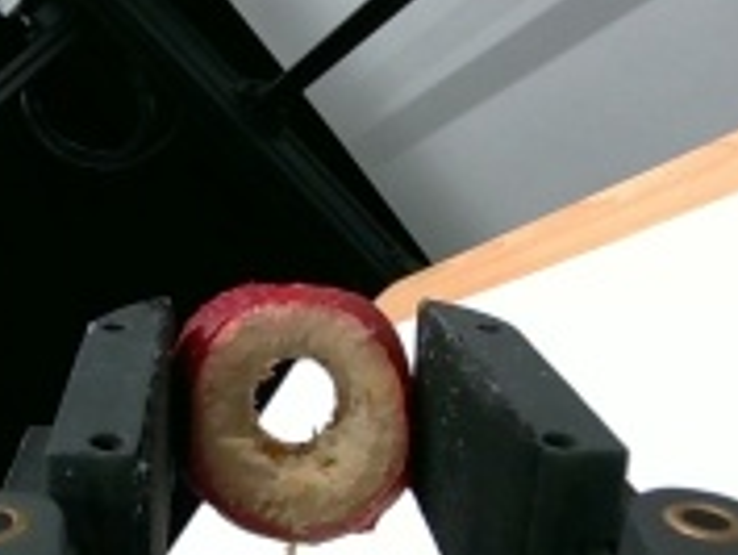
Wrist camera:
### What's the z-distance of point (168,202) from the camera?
That's 155 centimetres.

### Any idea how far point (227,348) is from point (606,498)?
4 centimetres

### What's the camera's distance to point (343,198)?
Roughly 157 centimetres from the viewpoint.

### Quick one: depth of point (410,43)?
The camera is 171 centimetres from point (410,43).

